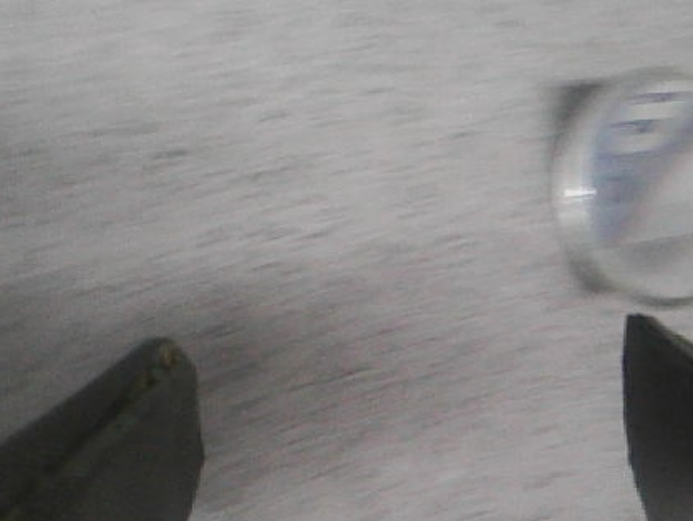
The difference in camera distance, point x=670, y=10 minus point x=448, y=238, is 2.3 inches.
